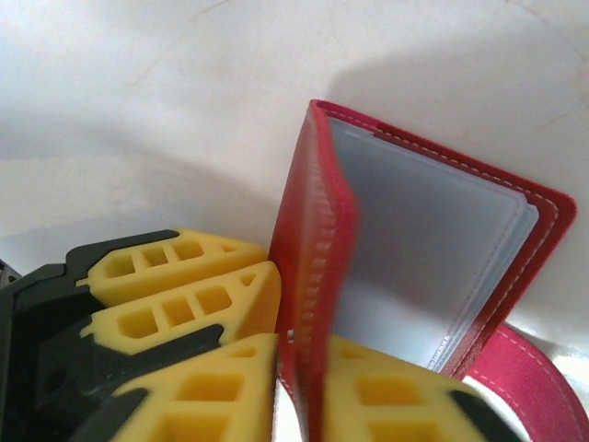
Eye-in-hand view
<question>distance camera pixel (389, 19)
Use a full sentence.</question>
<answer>Pixel (389, 19) lies at roughly 10.9cm from the camera.</answer>
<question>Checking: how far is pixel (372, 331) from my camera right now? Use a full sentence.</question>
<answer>The z-distance from the camera to pixel (372, 331) is 12.9cm.</answer>
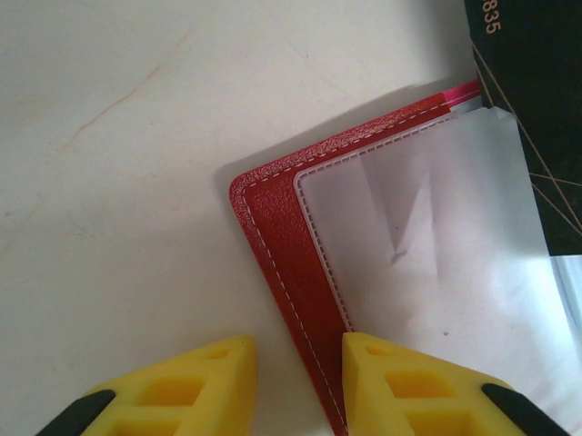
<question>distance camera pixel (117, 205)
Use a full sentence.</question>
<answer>Pixel (117, 205) lies at roughly 8.4cm from the camera.</answer>
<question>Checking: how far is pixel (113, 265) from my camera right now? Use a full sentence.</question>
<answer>The z-distance from the camera to pixel (113, 265) is 8.5cm.</answer>
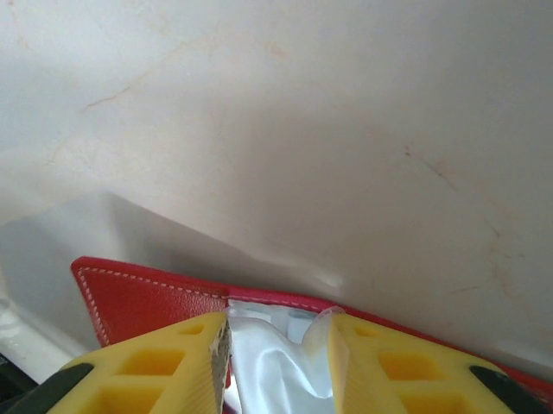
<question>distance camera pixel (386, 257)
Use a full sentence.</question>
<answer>Pixel (386, 257) lies at roughly 8.3cm from the camera.</answer>
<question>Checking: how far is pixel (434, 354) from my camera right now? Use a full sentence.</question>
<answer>The z-distance from the camera to pixel (434, 354) is 6.8cm.</answer>
